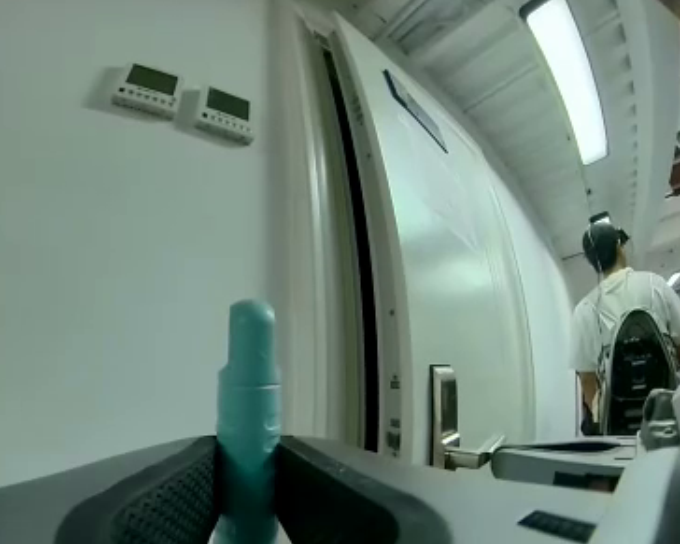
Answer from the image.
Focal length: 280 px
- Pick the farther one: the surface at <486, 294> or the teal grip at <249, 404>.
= surface at <486, 294>
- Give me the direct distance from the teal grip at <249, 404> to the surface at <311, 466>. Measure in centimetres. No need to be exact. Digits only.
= 3
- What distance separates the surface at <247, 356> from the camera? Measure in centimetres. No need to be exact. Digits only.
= 9
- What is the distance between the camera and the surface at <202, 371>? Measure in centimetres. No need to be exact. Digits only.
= 25
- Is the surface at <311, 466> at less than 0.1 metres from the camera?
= yes
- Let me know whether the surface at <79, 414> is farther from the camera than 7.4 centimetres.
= yes
